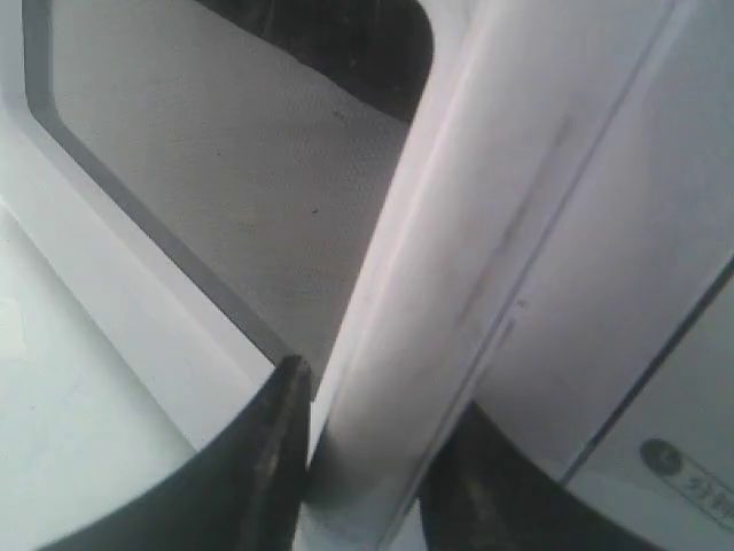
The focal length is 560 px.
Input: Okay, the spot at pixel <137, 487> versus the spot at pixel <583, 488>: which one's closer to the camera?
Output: the spot at pixel <583, 488>
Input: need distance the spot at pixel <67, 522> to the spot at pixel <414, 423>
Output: 19.0 cm
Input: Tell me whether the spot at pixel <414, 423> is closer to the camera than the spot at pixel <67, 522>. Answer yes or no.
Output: yes
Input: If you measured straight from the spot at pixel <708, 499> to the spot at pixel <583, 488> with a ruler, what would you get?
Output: 2.4 cm
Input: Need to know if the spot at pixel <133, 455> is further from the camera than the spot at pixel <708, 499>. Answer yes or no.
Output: yes
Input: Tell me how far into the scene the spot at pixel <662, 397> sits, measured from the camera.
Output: 10.9 cm
